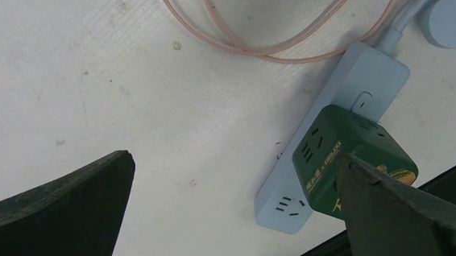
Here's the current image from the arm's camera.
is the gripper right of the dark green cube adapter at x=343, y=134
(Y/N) N
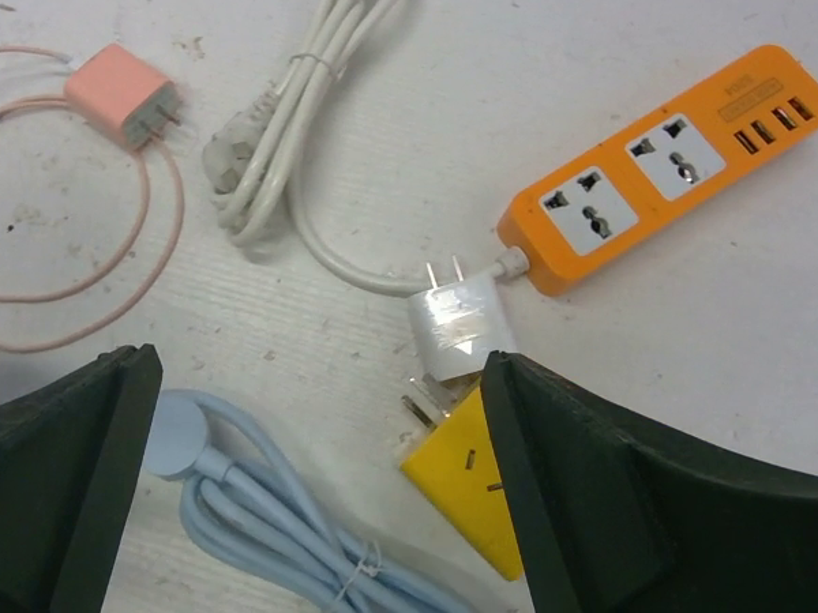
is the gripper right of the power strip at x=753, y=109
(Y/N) N
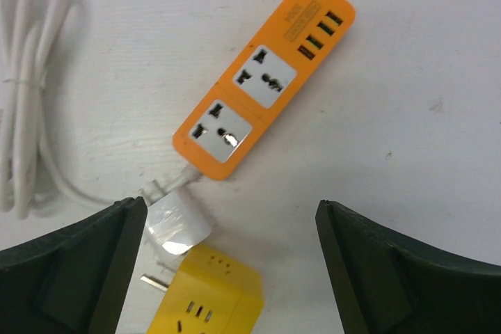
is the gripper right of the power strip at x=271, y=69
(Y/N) N
